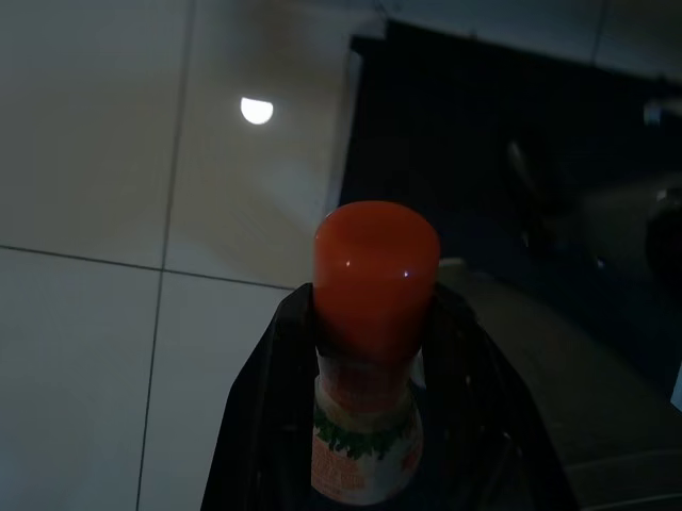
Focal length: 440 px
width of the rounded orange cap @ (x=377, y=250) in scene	0.024 metres
